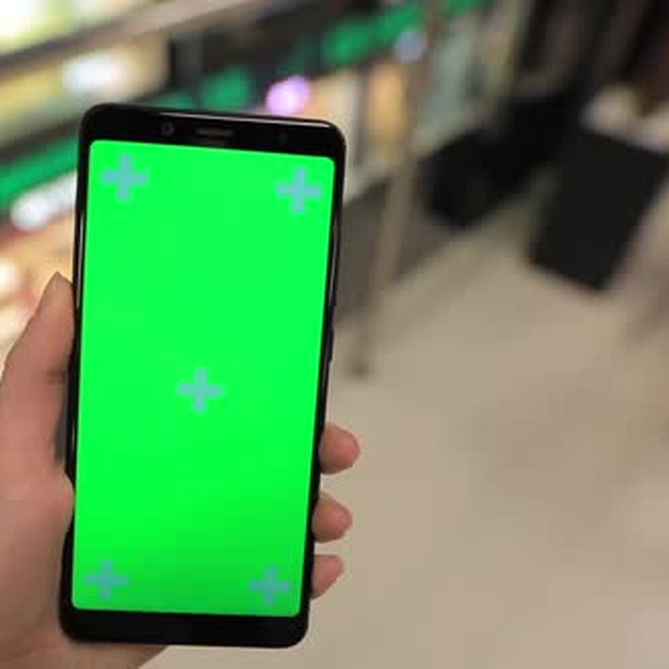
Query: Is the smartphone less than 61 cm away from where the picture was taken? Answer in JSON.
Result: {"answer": true}
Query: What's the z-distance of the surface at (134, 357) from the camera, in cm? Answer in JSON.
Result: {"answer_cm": 25.4}
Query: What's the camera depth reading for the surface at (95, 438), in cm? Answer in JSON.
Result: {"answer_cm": 25.8}
